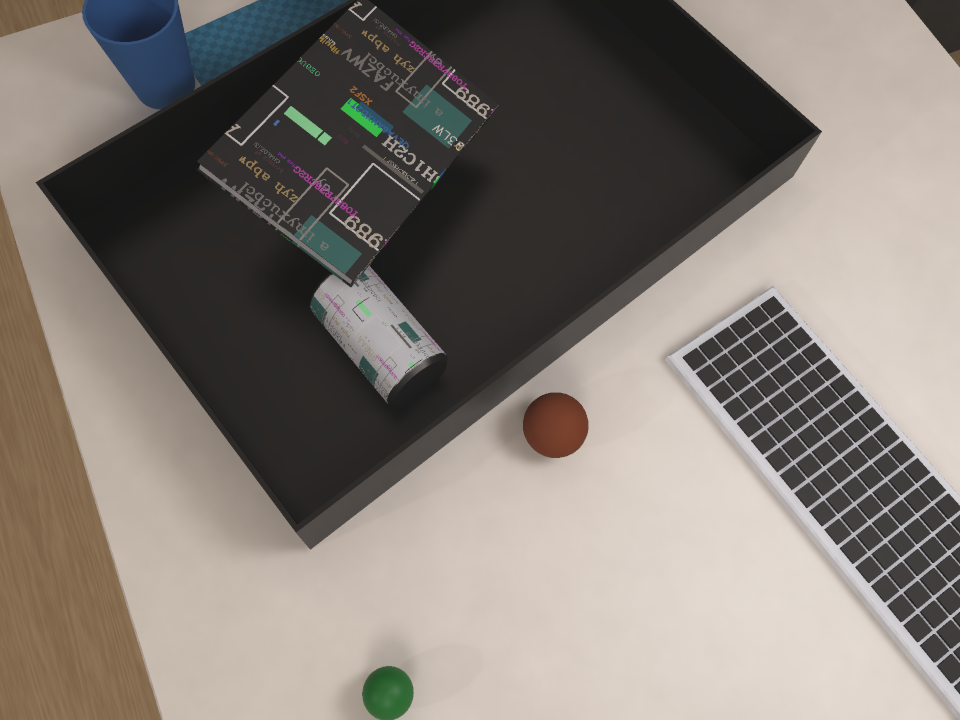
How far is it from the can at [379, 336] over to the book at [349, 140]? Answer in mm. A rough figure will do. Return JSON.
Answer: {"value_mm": 181}
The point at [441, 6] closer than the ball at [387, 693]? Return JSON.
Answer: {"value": false}
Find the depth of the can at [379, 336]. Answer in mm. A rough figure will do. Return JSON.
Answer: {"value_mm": 739}
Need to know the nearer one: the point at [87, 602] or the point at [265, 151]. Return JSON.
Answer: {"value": "point at [265, 151]"}
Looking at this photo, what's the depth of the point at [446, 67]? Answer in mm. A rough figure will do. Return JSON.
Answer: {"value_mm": 828}
